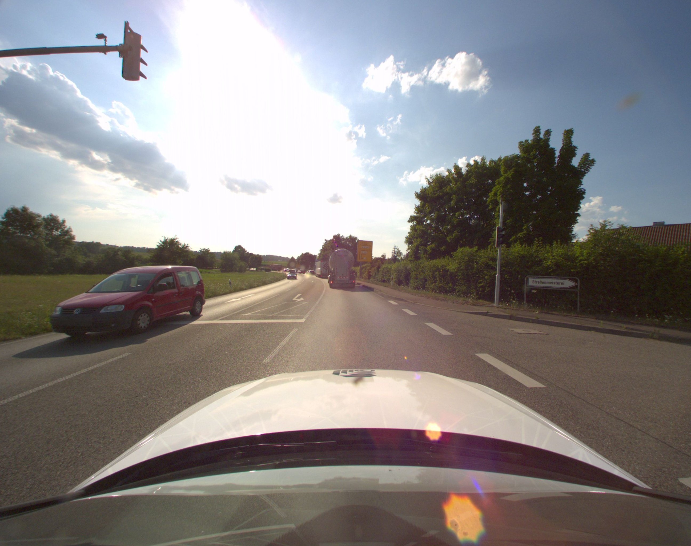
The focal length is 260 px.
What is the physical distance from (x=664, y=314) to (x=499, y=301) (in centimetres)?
496

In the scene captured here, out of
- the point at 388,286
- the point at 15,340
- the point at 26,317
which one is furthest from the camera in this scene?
the point at 388,286

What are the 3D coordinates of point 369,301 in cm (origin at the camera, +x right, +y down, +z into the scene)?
(99, 157, 1369)

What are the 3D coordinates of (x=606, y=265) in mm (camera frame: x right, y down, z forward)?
(9024, -202, 9127)

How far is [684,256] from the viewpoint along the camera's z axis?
8534 mm

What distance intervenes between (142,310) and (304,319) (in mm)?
4380

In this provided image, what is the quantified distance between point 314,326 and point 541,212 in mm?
13011

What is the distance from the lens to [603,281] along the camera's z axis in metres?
9.18

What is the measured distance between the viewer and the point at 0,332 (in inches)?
256

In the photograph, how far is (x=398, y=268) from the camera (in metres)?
23.4

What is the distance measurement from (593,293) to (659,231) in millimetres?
37965

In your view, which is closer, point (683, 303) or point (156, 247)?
point (683, 303)

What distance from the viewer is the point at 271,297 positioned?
16501 millimetres

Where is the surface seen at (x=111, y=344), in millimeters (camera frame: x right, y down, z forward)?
(-5445, 1639, 5894)

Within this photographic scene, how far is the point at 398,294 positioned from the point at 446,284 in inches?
117

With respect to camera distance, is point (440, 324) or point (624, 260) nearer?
point (440, 324)

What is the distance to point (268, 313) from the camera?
9792mm

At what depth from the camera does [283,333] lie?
6.60 metres

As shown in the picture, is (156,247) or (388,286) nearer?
(388,286)

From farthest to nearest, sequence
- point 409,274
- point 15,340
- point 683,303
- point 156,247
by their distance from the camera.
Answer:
point 156,247, point 409,274, point 683,303, point 15,340

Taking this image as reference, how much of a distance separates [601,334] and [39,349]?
13559mm

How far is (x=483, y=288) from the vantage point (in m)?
12.4

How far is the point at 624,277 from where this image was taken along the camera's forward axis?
9134mm
